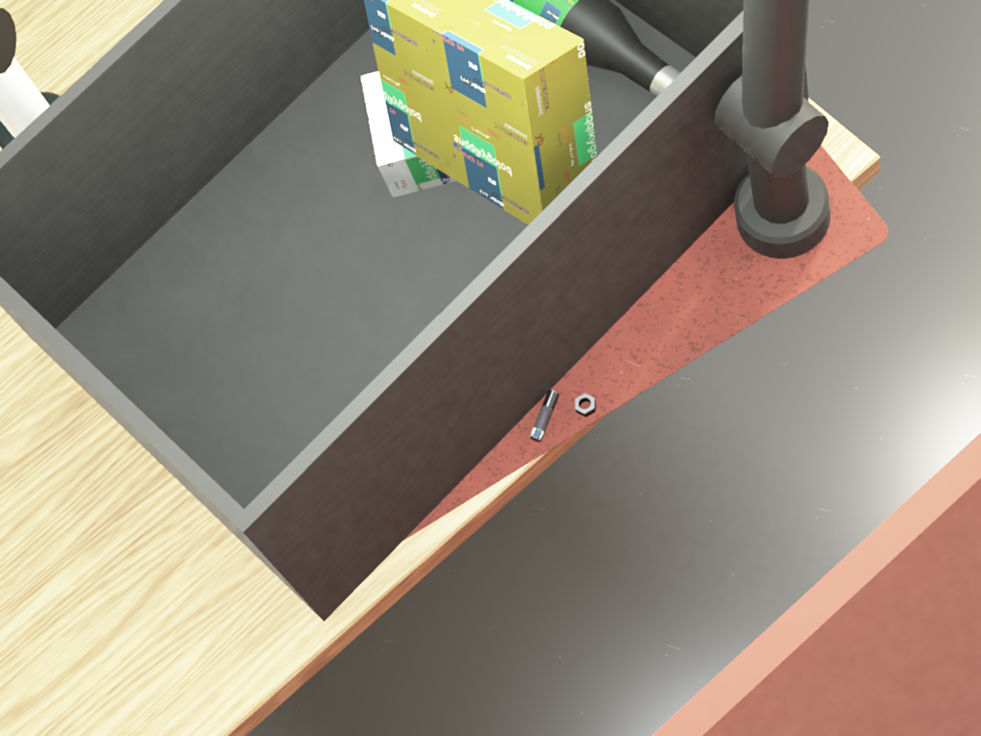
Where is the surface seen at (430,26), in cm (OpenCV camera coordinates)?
(-4.7, -26.7, 155.7)

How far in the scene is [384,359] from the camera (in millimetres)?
1715

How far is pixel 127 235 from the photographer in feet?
5.858

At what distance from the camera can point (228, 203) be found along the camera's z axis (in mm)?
1812

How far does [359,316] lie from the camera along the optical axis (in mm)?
1737

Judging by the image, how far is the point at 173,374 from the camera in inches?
68.88

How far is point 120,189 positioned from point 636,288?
0.459m

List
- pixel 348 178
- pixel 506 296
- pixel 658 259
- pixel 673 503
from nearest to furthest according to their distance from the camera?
pixel 506 296 < pixel 658 259 < pixel 348 178 < pixel 673 503

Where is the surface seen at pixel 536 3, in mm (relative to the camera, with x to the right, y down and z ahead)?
(41, -325, 1773)

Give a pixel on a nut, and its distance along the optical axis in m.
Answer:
(582, 400), 1.661 m

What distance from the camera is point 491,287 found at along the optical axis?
1482 mm

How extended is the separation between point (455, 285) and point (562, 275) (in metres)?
0.194

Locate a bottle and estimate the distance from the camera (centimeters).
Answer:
[606,39], 174.5 centimeters

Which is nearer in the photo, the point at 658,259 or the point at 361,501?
the point at 361,501

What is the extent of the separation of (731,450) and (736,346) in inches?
5.91

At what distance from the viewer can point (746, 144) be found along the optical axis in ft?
5.070

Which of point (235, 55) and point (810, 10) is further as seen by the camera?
point (810, 10)

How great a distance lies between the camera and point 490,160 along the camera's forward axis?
159.8cm

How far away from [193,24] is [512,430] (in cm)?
43.4
